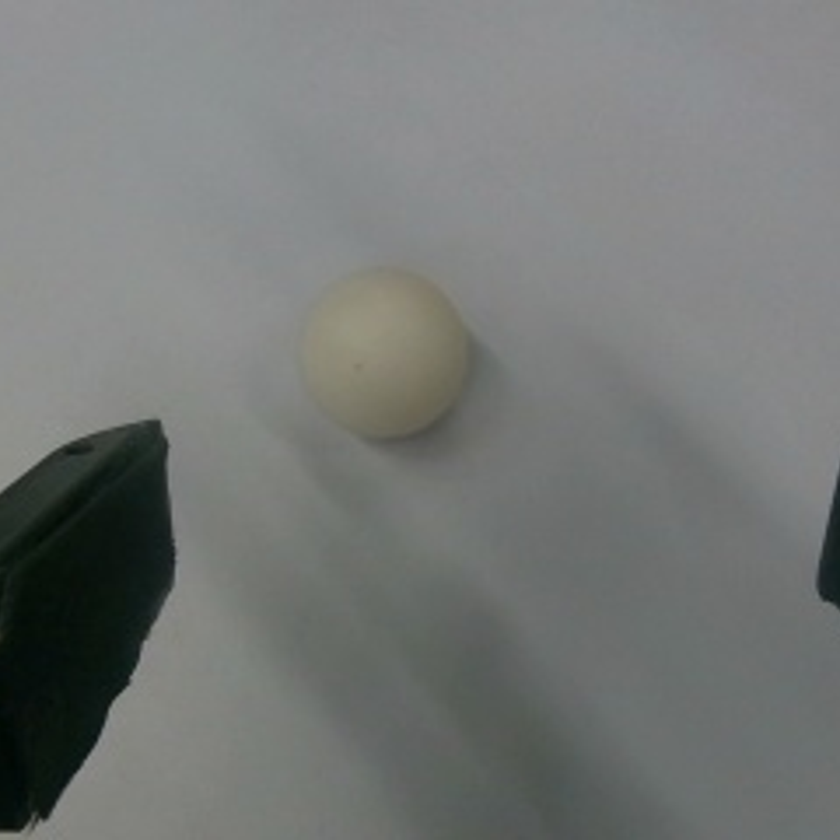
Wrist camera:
**Question:** How broad is the small white ball? Give it in inches.
**Answer:** 1.4 inches

